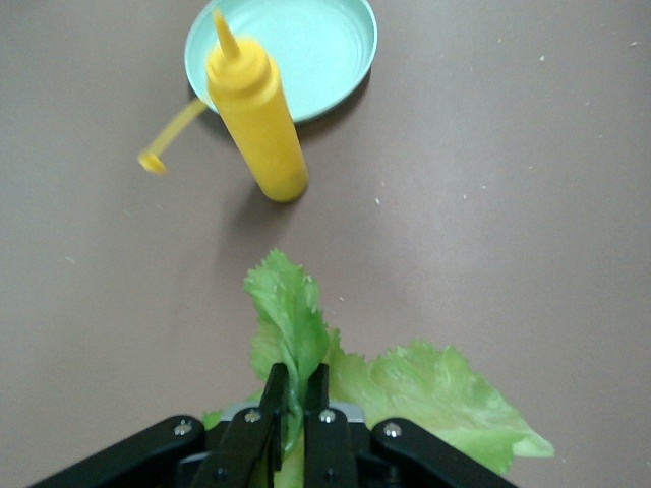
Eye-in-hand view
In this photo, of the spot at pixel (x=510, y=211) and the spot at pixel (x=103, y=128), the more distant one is the spot at pixel (x=103, y=128).
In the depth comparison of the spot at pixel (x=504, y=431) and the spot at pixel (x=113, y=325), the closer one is the spot at pixel (x=504, y=431).
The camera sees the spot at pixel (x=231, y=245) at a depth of 35.8 cm.
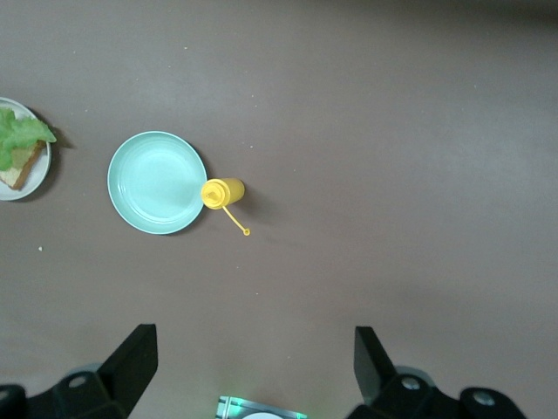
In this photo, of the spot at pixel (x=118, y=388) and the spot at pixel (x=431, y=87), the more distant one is the spot at pixel (x=431, y=87).
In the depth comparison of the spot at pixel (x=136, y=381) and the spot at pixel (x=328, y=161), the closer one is the spot at pixel (x=136, y=381).
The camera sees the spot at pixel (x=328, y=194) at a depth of 65.2 cm.
